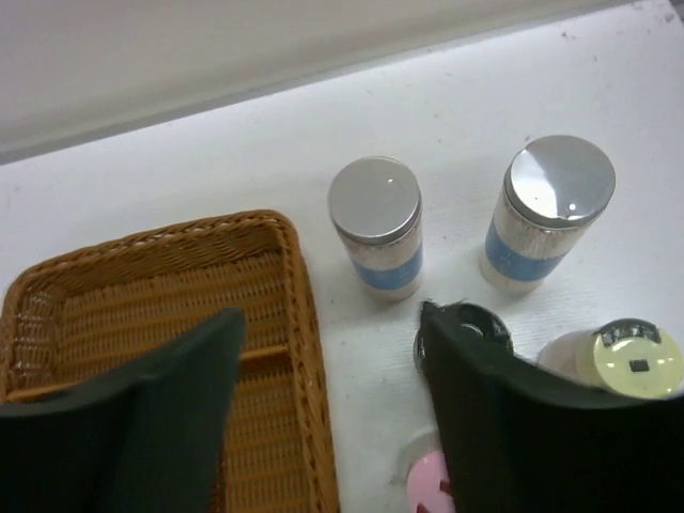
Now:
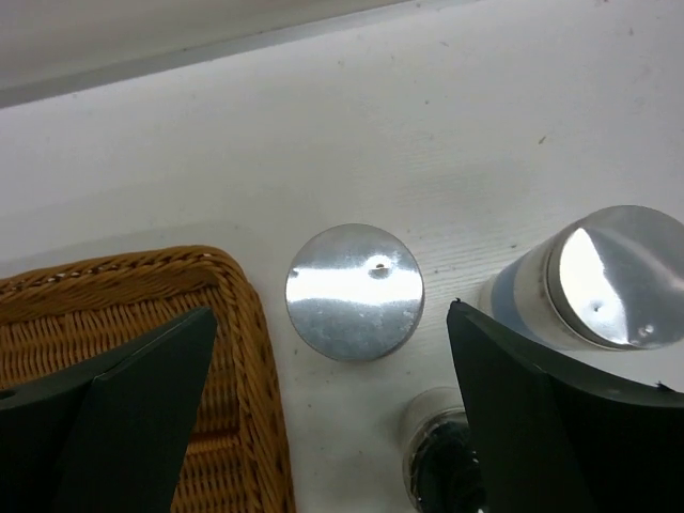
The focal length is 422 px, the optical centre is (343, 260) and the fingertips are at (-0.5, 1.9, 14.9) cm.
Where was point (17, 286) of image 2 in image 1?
[126, 245]
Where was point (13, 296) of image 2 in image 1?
[122, 252]
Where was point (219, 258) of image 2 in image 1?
[278, 217]
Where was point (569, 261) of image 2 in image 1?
[518, 172]
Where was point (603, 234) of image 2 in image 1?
[540, 152]
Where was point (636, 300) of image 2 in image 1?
[563, 190]
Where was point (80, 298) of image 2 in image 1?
[168, 258]
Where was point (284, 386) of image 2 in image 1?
[323, 327]
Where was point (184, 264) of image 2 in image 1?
[251, 222]
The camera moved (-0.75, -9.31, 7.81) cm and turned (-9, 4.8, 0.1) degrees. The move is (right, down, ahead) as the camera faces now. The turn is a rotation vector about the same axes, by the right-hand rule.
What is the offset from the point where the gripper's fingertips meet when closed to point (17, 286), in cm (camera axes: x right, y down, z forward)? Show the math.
Match in image 1: (126, 245)
Lens distortion: small
With the camera's turn undone = (126, 245) rotated by (9, -4.8, -0.1) degrees = (74, 176)
Shift in y = 176 - 286 = -110 px
Pixels from centre = 176 - 260 = -84 px
Depth = (focal length × move down - pixels from centre × move ahead) / shift = (422 × (-9.31) - (-84) × 7.81) / (-110) = (-3928.82 - (-656.04)) / (-110) = -3272.78 / (-110) = 29.8 cm
Right of the camera ≈ -23.4 cm
Down from the camera ≈ 1.9 cm
From the fingertips = (right, down, depth) - fingertips = (-23.4, 1.9, 29.8) - (-0.5, 1.9, 14.9) = (-22.9, 0.0, 14.9) cm
Would closing now pinch that exact spot? no
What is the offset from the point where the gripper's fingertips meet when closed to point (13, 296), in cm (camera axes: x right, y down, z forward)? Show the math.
Match in image 1: (122, 252)
Lens distortion: small
With the camera's turn undone = (122, 252) rotated by (9, -4.8, -0.1) degrees = (71, 183)
Shift in y = 183 - 296 = -113 px
Pixels from centre = 183 - 260 = -77 px
Depth = (focal length × move down - pixels from centre × move ahead) / shift = (422 × (-9.31) - (-77) × 7.81) / (-113) = (-3928.82 - (-601.37)) / (-113) = -3327.45 / (-113) = 29.4 cm
Right of the camera ≈ -23.4 cm
Down from the camera ≈ 2.6 cm
From the fingertips = (right, down, depth) - fingertips = (-23.4, 2.6, 29.4) - (-0.5, 1.9, 14.9) = (-22.9, 0.7, 14.5) cm
Would closing now pinch that exact spot? no
